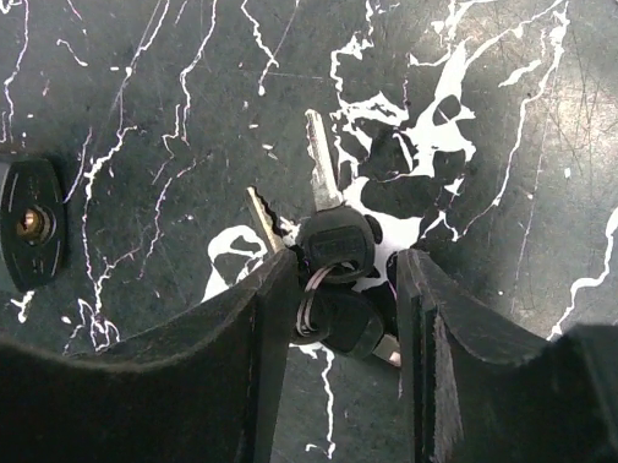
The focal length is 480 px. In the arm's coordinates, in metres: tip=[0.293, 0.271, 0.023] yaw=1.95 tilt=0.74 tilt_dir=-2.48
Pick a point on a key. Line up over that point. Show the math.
Key: at (337, 237)
Spot straight below the gripper: (345, 258)
Offset right in the image ≈ -0.003 m
Offset up in the image ≈ 0.006 m
Image right, in the arm's axes = (cos(yaw), sin(yaw)) = (cos(1.95), sin(1.95)) = (-0.370, 0.929)
Image up, in the arm's axes = (-sin(yaw), cos(yaw)) = (-0.929, -0.370)
Move = offset right × image right + offset up × image up = -0.003 × (-0.370, 0.929) + 0.006 × (-0.929, -0.370) = (-0.004, -0.005) m
Goal = tip + move = (0.293, 0.271) + (-0.004, -0.005) = (0.289, 0.266) m
Length of the move = √((-0.004)² + (-0.005)²) = 0.006 m
Lined up before the move (within 0.02 m)? 0.006 < 0.02, so yes
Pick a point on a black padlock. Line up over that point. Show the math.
Black padlock: at (21, 200)
Spot straight below the gripper: (345, 258)
Offset right in the image ≈ -0.108 m
Offset up in the image ≈ 0.015 m
Image right, in the arm's axes = (cos(yaw), sin(yaw)) = (cos(1.95), sin(1.95)) = (-0.370, 0.929)
Image up, in the arm's axes = (-sin(yaw), cos(yaw)) = (-0.929, -0.370)
Move = offset right × image right + offset up × image up = -0.108 × (-0.370, 0.929) + 0.015 × (-0.929, -0.370) = (0.026, -0.106) m
Goal = tip + move = (0.293, 0.271) + (0.026, -0.106) = (0.319, 0.165) m
Length of the move = √(0.026² + (-0.106)²) = 0.109 m
Lined up before the move (within 0.02 m)? 0.109 ≥ 0.02, so no
